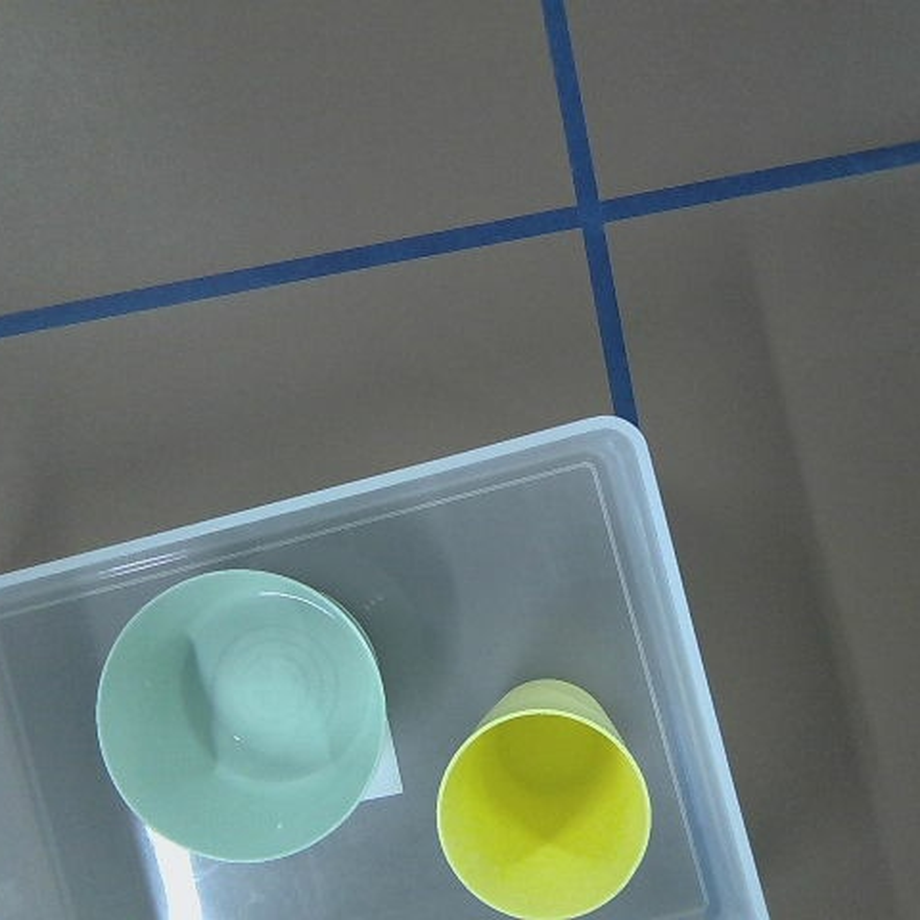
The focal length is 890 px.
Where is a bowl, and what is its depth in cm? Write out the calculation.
Position in the image: (242, 713)
Edge pixels: (205, 574), (277, 860)
Span in the image = √((277 − 205)² + (860 − 574)²) = 295 px
Real span ≈ 12.3 cm
Depth = focal length × real span / span in the image = 890 × 12.3 / 295 = 37.1 cm
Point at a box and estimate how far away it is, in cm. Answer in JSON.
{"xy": [650, 514], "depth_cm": 32.0}
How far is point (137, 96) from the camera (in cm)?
40.8
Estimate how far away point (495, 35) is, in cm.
40.1
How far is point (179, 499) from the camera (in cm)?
41.0
